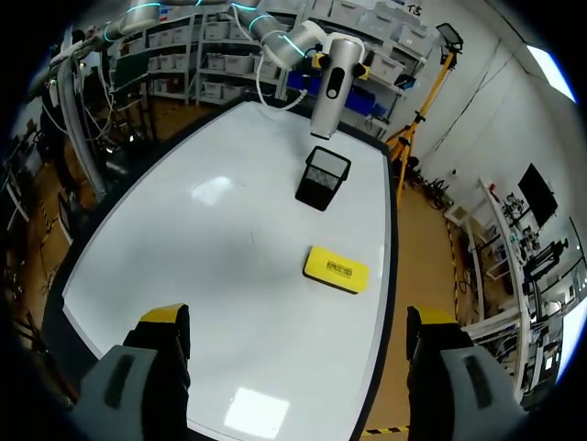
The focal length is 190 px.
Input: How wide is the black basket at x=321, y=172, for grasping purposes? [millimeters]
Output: 69 mm
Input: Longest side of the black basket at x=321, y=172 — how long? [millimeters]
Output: 118 mm
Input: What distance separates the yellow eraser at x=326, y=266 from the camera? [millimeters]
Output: 304 mm
